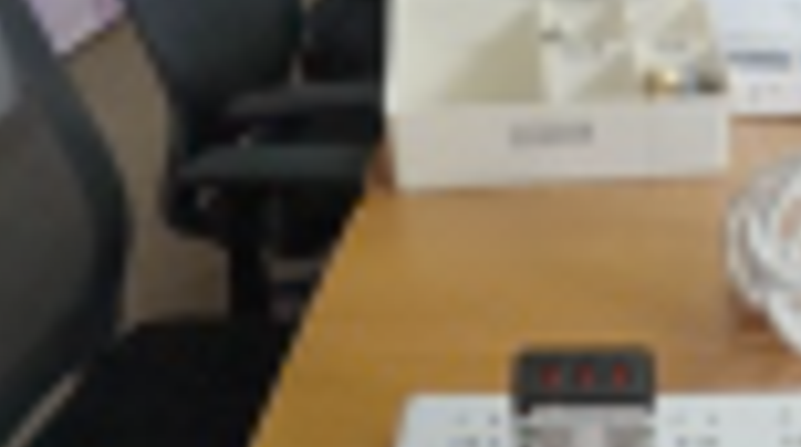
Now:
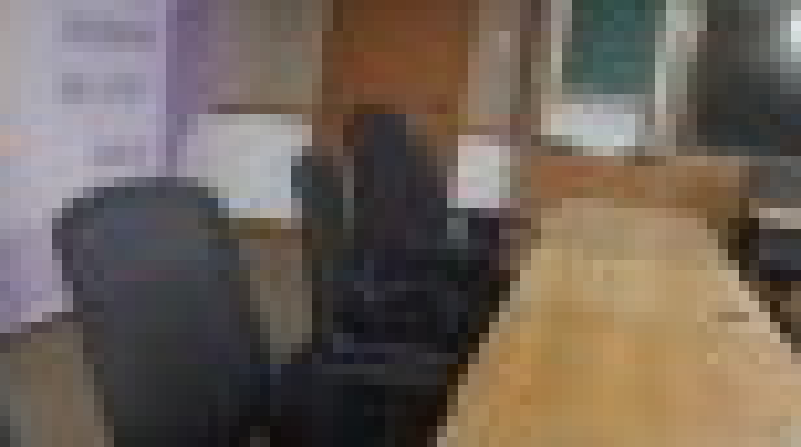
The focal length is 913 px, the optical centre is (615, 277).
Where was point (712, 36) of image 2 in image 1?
out of view
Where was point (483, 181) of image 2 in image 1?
out of view
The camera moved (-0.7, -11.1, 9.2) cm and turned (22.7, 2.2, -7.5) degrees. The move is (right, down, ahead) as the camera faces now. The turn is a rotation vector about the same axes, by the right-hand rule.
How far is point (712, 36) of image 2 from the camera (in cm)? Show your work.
Match in image 1: out of view, so can't triangulate
Depth: about 541.7 cm
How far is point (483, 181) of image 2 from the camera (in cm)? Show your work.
Match in image 1: out of view, so can't triangulate
Depth: about 567.8 cm
